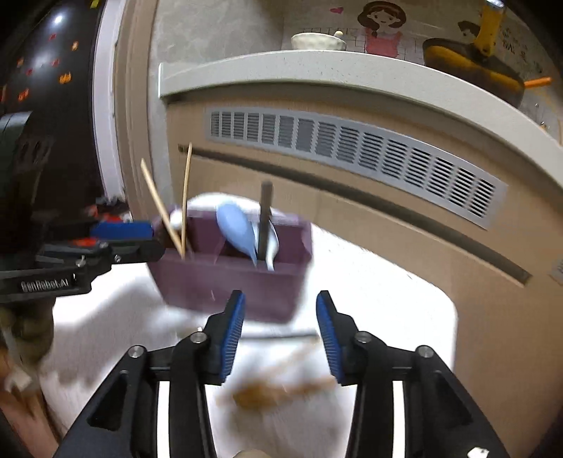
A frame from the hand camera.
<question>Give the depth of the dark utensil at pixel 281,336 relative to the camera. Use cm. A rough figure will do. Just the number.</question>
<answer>24</answer>
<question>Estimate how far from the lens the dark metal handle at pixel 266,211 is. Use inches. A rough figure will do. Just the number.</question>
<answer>9</answer>
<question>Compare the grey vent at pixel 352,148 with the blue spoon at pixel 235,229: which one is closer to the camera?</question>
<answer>blue spoon</answer>
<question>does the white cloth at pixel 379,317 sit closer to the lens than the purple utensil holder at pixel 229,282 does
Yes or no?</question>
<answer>no</answer>
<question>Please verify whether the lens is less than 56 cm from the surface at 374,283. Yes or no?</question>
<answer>yes</answer>
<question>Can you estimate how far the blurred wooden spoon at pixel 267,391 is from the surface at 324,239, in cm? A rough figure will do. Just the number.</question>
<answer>27</answer>
